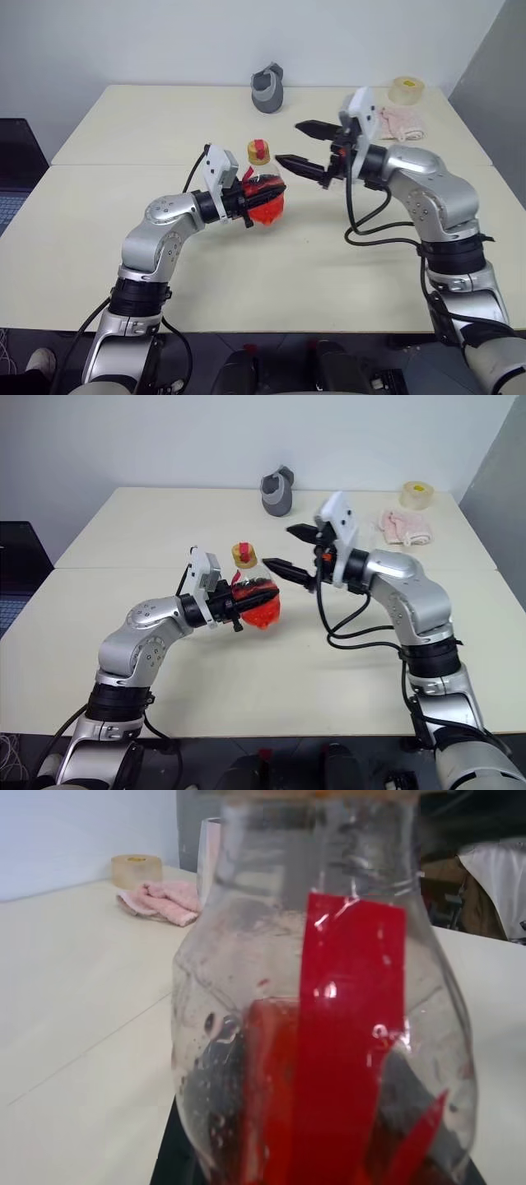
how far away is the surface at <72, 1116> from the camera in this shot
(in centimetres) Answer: 22.6
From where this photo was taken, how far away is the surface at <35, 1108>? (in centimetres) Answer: 23.0
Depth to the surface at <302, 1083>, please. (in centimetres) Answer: 6.4
